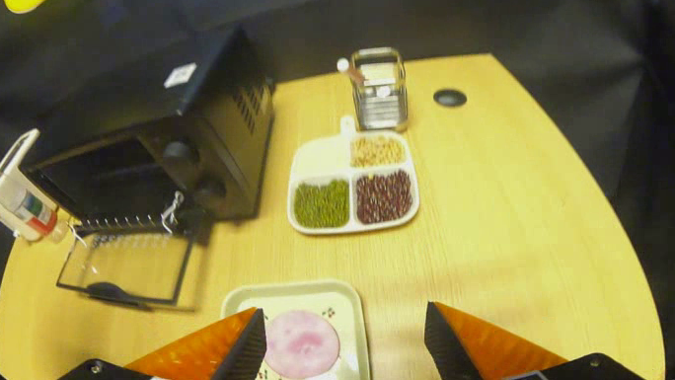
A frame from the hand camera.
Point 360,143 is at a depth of 0.427 m.
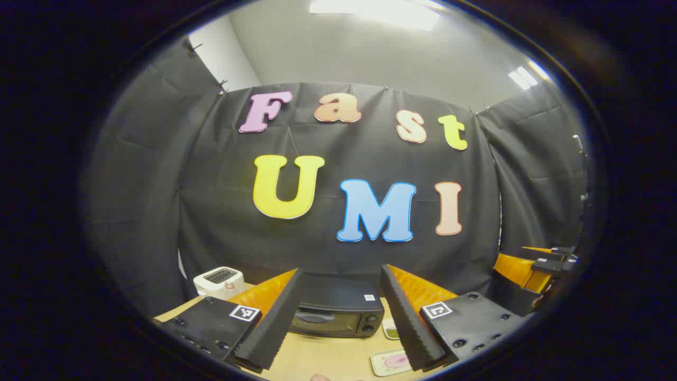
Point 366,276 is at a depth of 0.715 m.
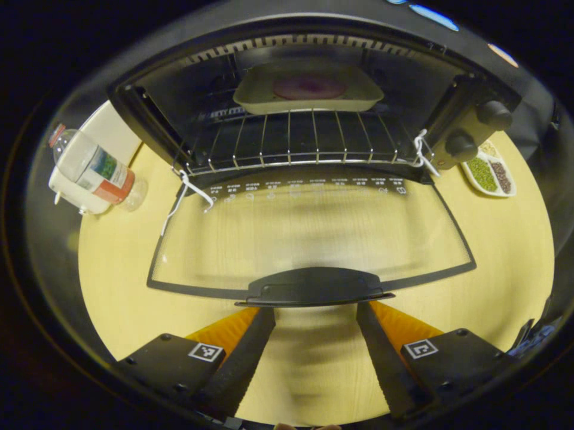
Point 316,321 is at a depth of 0.159 m.
